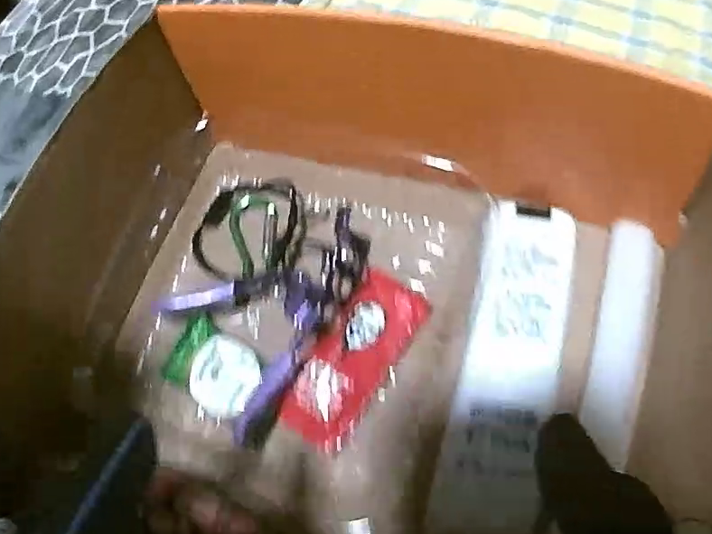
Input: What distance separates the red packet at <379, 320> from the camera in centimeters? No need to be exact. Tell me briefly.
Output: Around 23 centimetres.
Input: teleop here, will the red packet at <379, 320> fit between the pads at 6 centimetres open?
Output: Yes
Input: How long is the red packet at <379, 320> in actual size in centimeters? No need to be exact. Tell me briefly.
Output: Around 7 centimetres, longest side.
